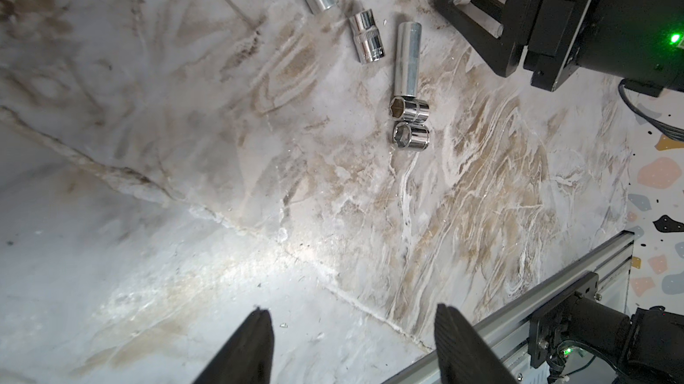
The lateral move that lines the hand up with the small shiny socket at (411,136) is 1.6 inches right.
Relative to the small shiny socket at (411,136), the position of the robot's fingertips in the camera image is lower.
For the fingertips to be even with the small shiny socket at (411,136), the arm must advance 5.1 inches.
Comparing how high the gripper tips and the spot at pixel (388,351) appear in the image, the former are higher.
